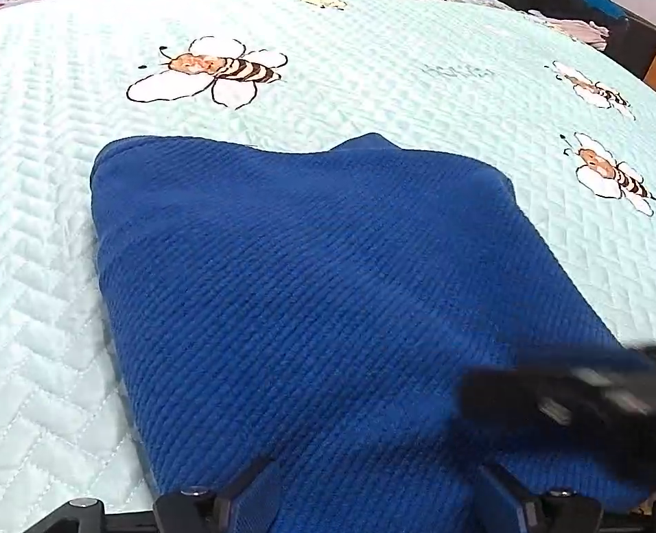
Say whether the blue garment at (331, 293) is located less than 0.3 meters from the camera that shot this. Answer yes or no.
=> Yes.
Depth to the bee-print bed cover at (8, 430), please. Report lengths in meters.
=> 0.169
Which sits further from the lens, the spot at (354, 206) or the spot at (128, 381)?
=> spot at (354, 206)
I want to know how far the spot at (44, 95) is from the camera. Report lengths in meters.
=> 0.378
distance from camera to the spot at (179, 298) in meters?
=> 0.176
